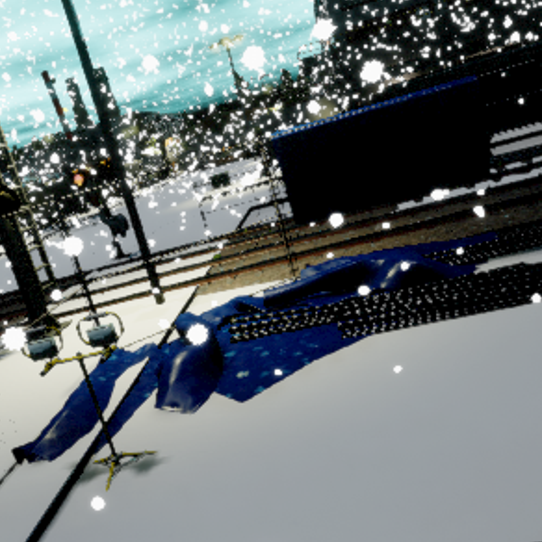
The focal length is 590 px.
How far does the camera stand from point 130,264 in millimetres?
21278

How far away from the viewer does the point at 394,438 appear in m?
6.06

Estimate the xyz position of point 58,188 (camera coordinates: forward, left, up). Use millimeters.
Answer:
(54972, 20267, 7557)

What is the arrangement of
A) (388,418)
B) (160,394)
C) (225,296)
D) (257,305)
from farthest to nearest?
(225,296), (257,305), (160,394), (388,418)

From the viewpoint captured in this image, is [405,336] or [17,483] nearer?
[17,483]

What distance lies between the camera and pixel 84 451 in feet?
23.1

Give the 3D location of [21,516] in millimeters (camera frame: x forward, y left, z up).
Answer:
(5890, 2669, -2640)

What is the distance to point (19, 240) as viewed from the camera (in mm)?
13061

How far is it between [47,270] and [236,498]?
10.1 metres

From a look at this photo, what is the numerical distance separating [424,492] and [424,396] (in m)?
1.81

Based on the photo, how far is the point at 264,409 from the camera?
24.4 ft

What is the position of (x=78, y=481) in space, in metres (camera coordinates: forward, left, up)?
(6.66, 2.29, -2.52)

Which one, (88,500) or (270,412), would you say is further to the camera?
(270,412)

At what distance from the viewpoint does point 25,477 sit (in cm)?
672

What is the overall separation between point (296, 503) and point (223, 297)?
8.50 metres

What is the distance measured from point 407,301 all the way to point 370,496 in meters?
4.92

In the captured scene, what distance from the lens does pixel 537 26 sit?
163ft

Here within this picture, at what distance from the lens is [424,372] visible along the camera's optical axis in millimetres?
7423

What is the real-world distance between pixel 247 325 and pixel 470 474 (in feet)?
17.7

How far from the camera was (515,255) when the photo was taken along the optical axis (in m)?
11.3

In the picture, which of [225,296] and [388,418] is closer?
[388,418]

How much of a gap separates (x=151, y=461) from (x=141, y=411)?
1613 mm

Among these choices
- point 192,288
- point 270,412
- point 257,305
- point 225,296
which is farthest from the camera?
point 192,288
